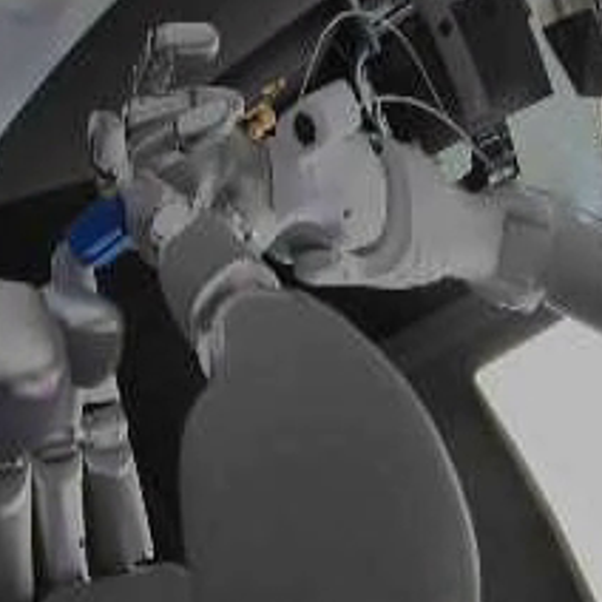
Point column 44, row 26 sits 17.2 cm from the camera.
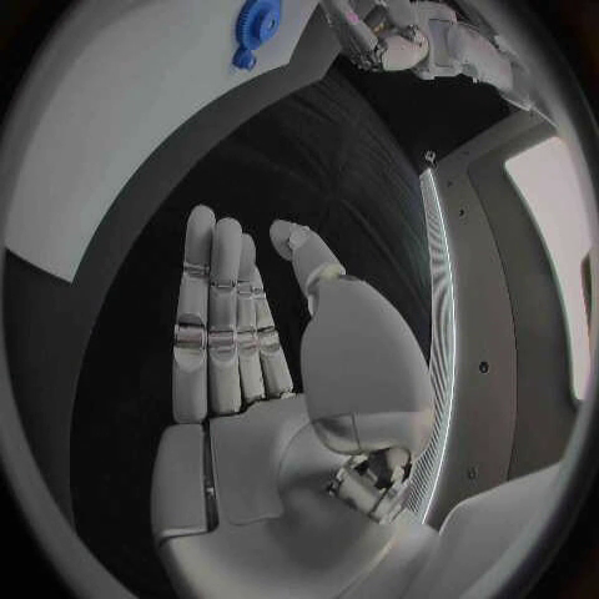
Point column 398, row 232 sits 125.5 cm from the camera.
